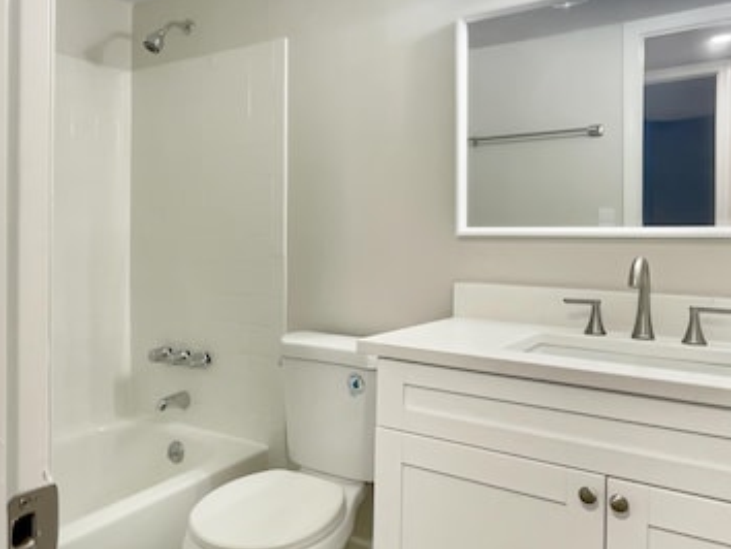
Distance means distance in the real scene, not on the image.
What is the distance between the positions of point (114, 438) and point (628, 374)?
6.49ft

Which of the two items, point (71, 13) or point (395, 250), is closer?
point (395, 250)

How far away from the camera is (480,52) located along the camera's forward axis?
200 centimetres

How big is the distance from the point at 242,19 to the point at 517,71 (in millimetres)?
1046

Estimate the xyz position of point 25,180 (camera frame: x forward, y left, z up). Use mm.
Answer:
(471, 251, 68)

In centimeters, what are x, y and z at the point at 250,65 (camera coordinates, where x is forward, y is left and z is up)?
(239, 41, 73)

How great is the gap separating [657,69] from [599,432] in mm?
995

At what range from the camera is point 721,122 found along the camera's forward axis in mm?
1684

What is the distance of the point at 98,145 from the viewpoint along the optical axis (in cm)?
259

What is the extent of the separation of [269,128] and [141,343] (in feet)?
3.39

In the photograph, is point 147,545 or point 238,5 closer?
point 147,545

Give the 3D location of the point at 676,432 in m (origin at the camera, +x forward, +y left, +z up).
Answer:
(1.16, -0.53, -0.28)

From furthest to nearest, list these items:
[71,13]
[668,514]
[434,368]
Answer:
[71,13] → [434,368] → [668,514]

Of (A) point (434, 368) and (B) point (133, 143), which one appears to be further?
(B) point (133, 143)

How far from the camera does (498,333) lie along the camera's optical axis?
1.69 meters

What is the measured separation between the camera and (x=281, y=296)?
2302mm

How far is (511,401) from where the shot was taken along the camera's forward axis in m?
1.31

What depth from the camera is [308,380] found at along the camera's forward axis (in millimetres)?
1940

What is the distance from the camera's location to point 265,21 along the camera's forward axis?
2.38 metres

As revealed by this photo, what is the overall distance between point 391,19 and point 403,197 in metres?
0.54

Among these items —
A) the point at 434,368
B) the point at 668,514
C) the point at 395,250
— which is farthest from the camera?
the point at 395,250

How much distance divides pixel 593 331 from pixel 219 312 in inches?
52.9

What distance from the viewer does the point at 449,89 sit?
80.3 inches
